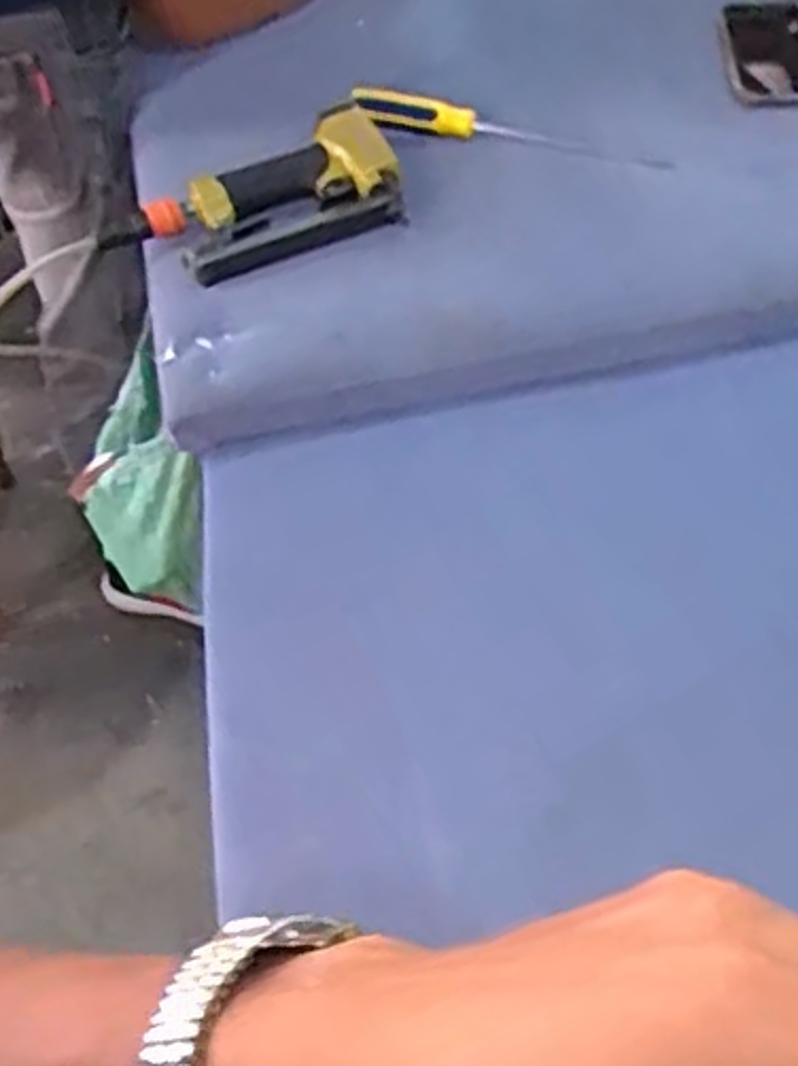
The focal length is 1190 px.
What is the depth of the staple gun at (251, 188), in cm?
99.5
